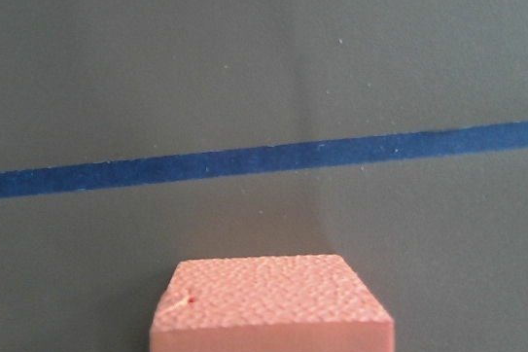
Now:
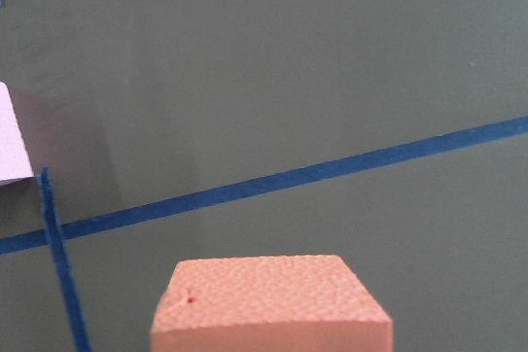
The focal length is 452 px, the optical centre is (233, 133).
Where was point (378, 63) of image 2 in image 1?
[194, 20]
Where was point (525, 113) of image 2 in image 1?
[408, 129]
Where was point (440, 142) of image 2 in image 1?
[269, 157]
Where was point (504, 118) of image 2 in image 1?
[374, 132]
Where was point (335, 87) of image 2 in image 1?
[122, 48]
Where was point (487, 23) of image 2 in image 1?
out of view
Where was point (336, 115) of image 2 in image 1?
[117, 92]
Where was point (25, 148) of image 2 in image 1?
out of view
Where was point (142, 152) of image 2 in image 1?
out of view
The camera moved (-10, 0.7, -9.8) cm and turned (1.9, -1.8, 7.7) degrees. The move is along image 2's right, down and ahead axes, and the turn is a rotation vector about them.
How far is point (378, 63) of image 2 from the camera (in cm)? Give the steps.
Match in image 1: (194, 20)
Lens distortion: small
Without the rotation = (194, 20) rotated by (-1.9, 1.8, -7.7) degrees = (195, 41)
Disparity in x = 195 − 378 = -183 px
Pixels from centre = 195 − 233 = -38 px
Depth = (focal length × move right − pixels from centre × move ahead) ÷ disparity = (452 × (-10) − (-38) × (-9.8)) ÷ (-183) = (-4520 − 372.4) ÷ (-183) = -4892.4 ÷ (-183) = 26.7 cm
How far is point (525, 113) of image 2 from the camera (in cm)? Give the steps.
Match in image 1: (408, 129)
Lens distortion: small
Without the rotation = (408, 129) rotated by (-1.9, 1.8, -7.7) degrees = (423, 119)
Disparity in x = 423 − 525 = -102 px
Pixels from centre = 423 − 233 = 190 px
Depth = (focal length × move right − pixels from centre × move ahead) ÷ disparity = (452 × (-10) − 190 × (-9.8)) ÷ (-102) = (-4520 − (-1862)) ÷ (-102) = -2658 ÷ (-102) = 26.1 cm
